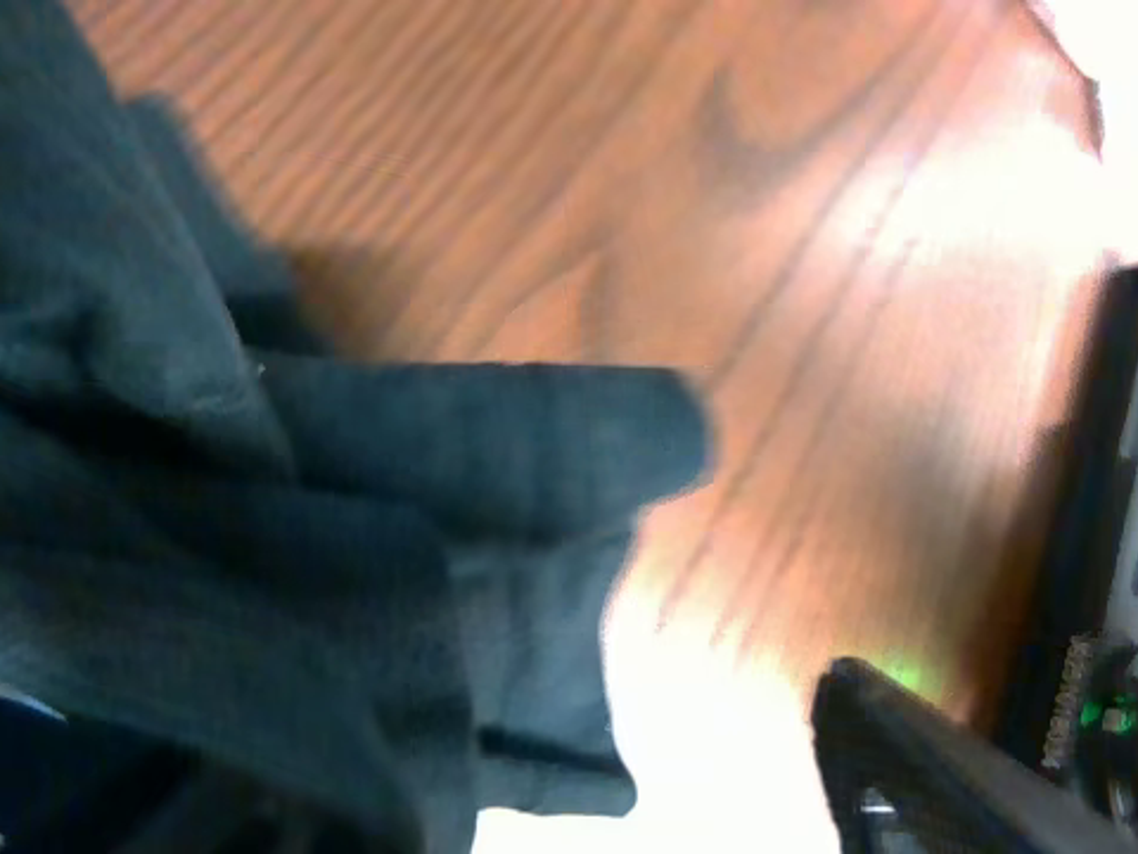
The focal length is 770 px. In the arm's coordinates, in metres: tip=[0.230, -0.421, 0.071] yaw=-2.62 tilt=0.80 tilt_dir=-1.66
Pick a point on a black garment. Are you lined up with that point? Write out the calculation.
Black garment: pixel (264, 546)
Going straight down, the gripper lands at: (374, 640)
Offset right in the picture ~ -0.028 m
Offset up in the picture ~ 0.018 m
Picture right, in the arm's axes = (cos(yaw), sin(yaw)) = (cos(-2.62), sin(-2.62)) = (-0.867, -0.498)
Picture up, in the arm's axes = (-sin(yaw), cos(yaw)) = (0.498, -0.867)
Move = offset right * picture right + offset up * picture up = -0.028 * (-0.867, -0.498) + 0.018 * (0.498, -0.867) = (0.033, -0.002) m
Goal = tip + move = (0.230, -0.421) + (0.033, -0.002) = (0.263, -0.423) m
Length of the move = sqrt(0.033**2 + (-0.002)**2) = 0.033 m
Lined up (within 0.02 m)? 0.033 >= 0.02, so no
